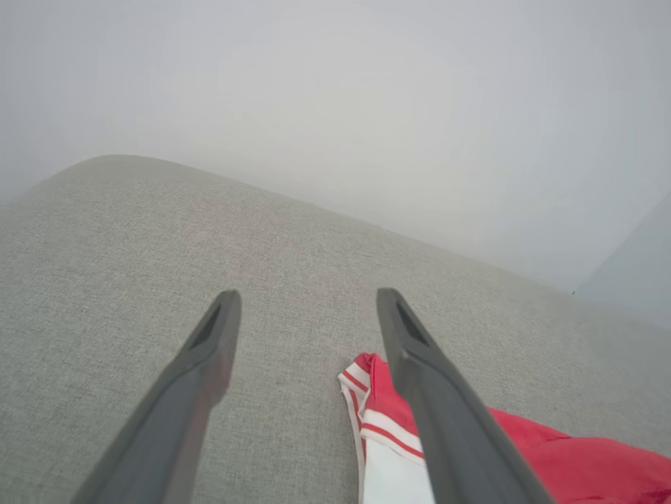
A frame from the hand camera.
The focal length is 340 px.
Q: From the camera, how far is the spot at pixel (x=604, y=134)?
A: 61.7 centimetres
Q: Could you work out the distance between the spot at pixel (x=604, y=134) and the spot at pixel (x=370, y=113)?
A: 41.7 centimetres
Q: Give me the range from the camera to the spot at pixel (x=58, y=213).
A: 32.5 centimetres
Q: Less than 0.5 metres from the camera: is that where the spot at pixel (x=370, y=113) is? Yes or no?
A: No
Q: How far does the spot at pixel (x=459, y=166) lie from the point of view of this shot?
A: 66.2 centimetres
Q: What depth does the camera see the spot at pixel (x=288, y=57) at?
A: 55.4 centimetres
